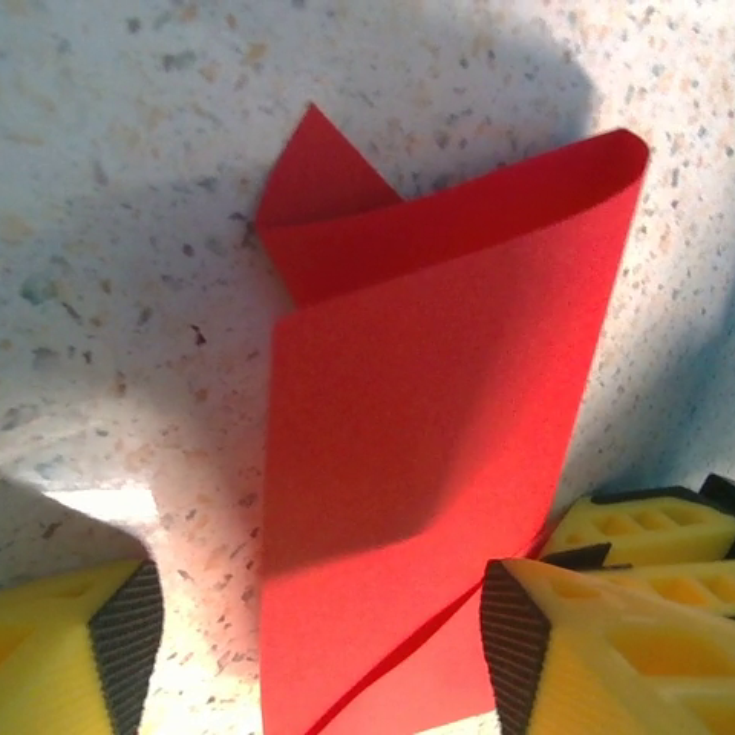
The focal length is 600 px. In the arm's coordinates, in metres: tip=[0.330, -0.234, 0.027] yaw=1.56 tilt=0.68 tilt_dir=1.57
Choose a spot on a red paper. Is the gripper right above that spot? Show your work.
Red paper: at (434, 398)
Where the gripper would land: (264, 532)
Error right in the image ≈ 0.032 m
Error up in the image ≈ 0.019 m
Image right, in the arm's axes = (cos(yaw), sin(yaw)) = (cos(1.56), sin(1.56)) = (0.011, 1.000)
Image up, in the arm's axes = (-sin(yaw), cos(yaw)) = (-1.000, 0.011)
Move = error right * image right + error up * image up = 0.032 * (0.011, 1.000) + 0.019 * (-1.000, 0.011) = (-0.019, 0.032) m
Goal = tip + move = (0.330, -0.234) + (-0.019, 0.032) = (0.311, -0.202) m
Length of the move = sqrt((-0.019)^2 + 0.032^2) = 0.037 m
Lined up (within 0.02 m)? 0.037 >= 0.02, so no
